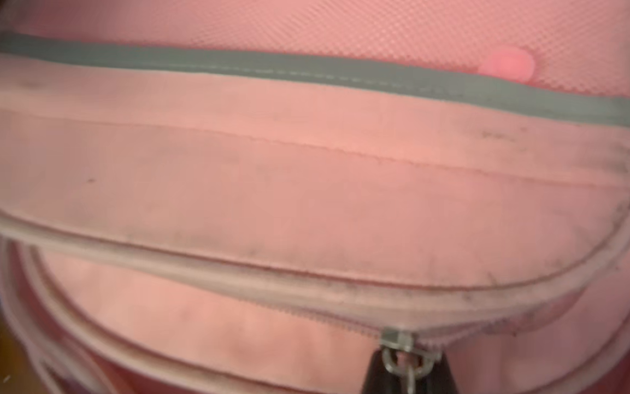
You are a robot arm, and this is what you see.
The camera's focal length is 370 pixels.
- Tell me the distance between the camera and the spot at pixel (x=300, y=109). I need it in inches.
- Looks like 3.8 in.
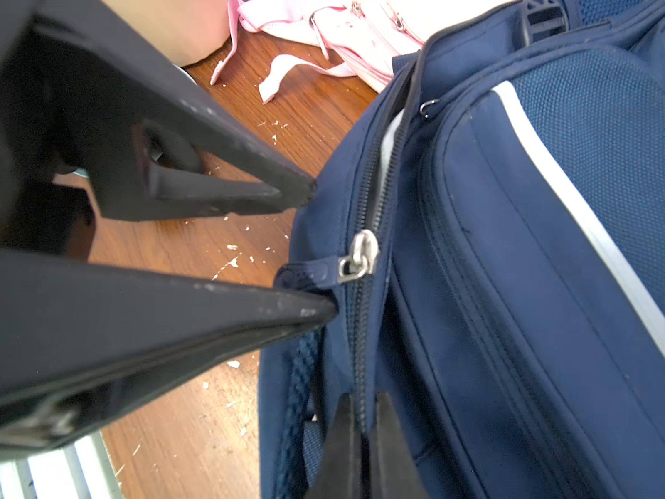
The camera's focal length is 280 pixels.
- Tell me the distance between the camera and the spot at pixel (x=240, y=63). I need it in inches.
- Looks like 13.3 in.
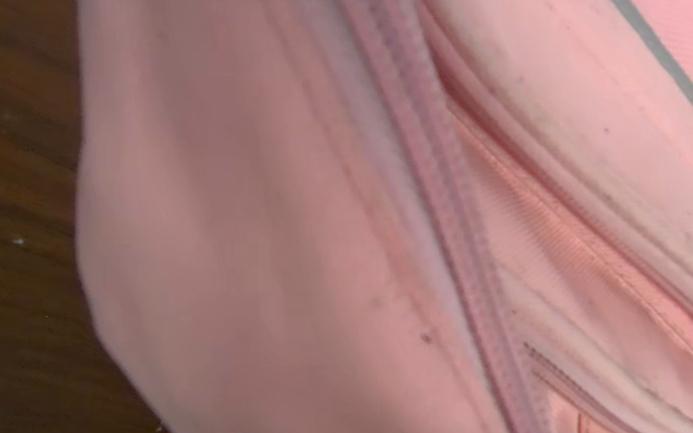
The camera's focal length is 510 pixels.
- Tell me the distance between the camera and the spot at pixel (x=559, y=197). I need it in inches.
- Looks like 4.0 in.
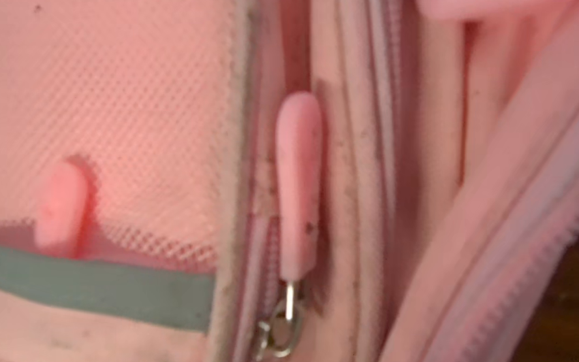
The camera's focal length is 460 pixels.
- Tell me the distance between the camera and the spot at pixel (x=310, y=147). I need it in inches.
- Looks like 3.4 in.
